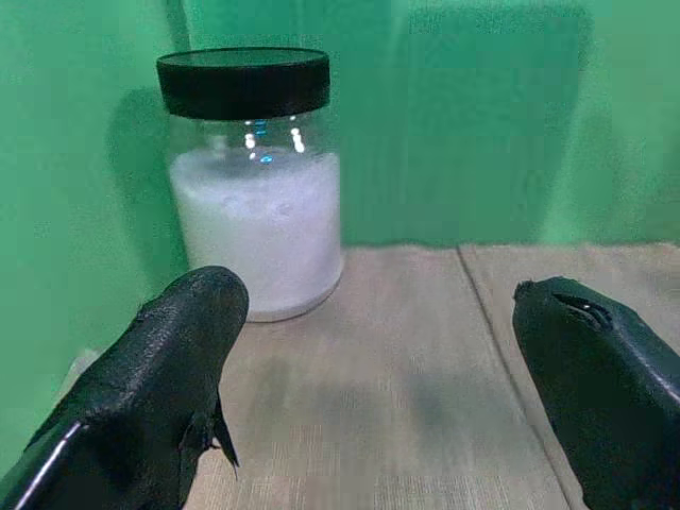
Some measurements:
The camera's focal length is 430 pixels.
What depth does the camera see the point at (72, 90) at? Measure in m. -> The depth is 0.201 metres.
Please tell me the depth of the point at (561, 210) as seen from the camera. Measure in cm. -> About 34.7 centimetres.
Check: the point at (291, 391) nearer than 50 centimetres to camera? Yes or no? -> yes
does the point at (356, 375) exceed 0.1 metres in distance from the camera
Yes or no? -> yes
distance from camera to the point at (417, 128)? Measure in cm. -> The camera is 31.4 centimetres from the point at (417, 128).
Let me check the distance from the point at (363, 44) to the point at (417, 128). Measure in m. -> Around 0.068 metres, point to point.
